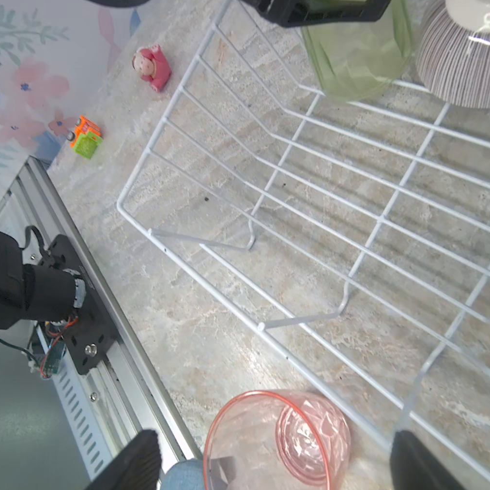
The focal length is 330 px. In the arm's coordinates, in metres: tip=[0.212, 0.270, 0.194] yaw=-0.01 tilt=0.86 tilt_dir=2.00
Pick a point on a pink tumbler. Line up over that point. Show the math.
Pink tumbler: pixel (276, 465)
Spot straight below the gripper: (375, 395)
Error right in the picture ≈ -0.085 m
Error up in the picture ≈ -0.055 m
Picture right, in the arm's axes = (cos(yaw), sin(yaw)) = (cos(-0.01), sin(-0.01)) = (1.000, -0.010)
Picture up, in the arm's axes = (-sin(yaw), cos(yaw)) = (0.010, 1.000)
Move = error right × picture right + error up × picture up = -0.085 × (1.000, -0.010) + (-0.055) × (0.010, 1.000) = (-0.086, -0.054) m
Goal = tip + move = (0.212, 0.270) + (-0.086, -0.054) = (0.126, 0.216) m
Distance to move = √((-0.086)² + (-0.054)²) = 0.102 m
Lined up already (within 0.02 m)? 0.102 ≥ 0.02, so no
